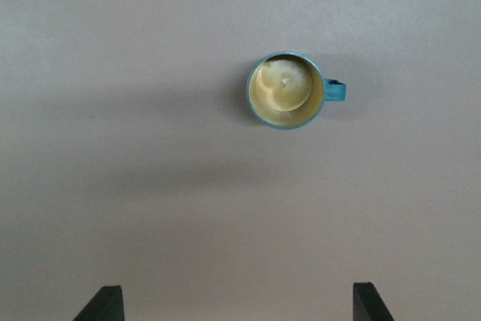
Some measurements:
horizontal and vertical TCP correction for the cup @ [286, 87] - 0.042m right, 0.096m up
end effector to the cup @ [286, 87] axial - 0.356m
